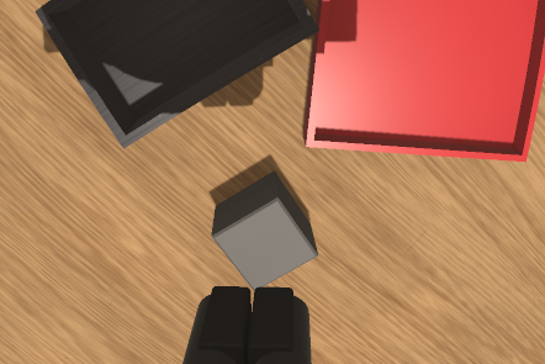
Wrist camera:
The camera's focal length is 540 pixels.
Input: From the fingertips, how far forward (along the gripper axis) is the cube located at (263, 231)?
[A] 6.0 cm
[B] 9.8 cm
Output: B
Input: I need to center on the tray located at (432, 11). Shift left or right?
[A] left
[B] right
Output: B
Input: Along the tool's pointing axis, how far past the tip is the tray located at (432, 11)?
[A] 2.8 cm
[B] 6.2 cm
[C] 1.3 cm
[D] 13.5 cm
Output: D
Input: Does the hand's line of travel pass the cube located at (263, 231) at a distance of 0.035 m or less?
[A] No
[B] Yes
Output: B
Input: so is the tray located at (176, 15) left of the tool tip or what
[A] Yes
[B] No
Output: A
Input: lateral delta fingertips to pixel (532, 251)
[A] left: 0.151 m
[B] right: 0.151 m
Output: B
